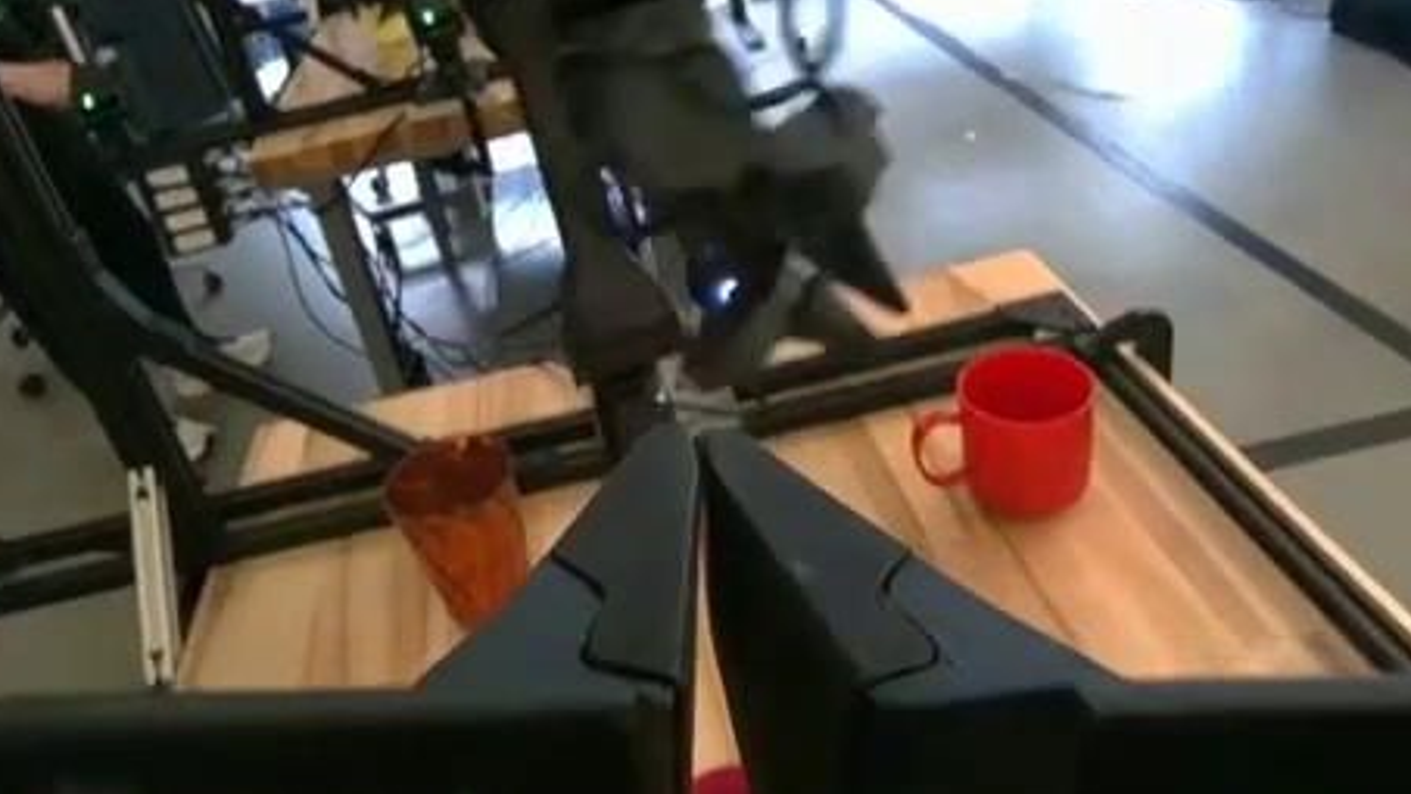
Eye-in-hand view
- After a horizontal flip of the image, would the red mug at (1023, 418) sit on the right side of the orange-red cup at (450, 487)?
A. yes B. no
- B
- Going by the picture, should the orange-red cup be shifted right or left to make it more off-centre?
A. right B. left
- B
